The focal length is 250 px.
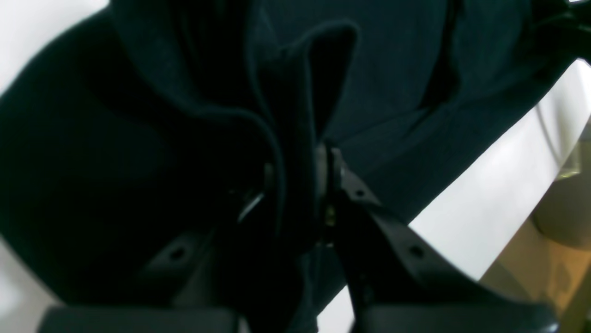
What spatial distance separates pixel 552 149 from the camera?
0.905ft

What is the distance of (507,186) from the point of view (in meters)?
0.256

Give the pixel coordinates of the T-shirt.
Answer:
(392, 70)

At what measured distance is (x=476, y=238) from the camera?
243 millimetres

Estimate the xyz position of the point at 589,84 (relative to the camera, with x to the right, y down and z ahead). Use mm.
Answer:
(352, -102, 297)

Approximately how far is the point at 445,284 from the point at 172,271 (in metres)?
0.061

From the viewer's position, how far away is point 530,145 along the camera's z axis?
0.264 m

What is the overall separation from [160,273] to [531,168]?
351 mm

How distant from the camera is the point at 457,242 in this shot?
23.6 centimetres

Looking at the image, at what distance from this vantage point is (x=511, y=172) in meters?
0.257

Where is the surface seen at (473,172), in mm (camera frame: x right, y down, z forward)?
(167, 3, 240)

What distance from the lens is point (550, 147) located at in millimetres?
275

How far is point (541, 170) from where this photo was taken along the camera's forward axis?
0.890 feet
